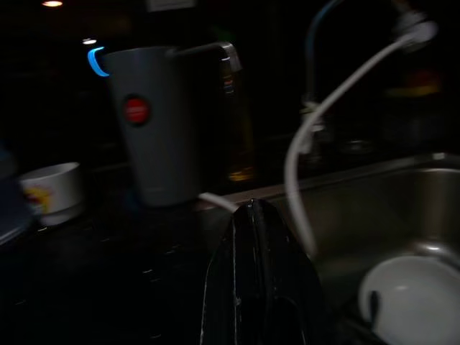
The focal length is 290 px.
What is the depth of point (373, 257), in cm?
57.6
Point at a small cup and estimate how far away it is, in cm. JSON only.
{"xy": [53, 188], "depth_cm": 43.9}
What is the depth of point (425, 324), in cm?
44.5
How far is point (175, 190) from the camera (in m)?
0.47
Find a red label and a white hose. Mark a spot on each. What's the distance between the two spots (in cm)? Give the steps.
Red label: at (136, 107), depth ≈ 41.8 cm
White hose: at (291, 183), depth ≈ 38.6 cm
Offset in the image plane ≈ 23.9 cm
Depth offset = 41.8 − 38.6 = 3.2 cm
Total distance = √(offset in the image plane² + depth offset²) = √(23.9² + 3.2²) = 24.1 cm
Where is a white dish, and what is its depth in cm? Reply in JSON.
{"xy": [417, 287], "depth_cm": 47.6}
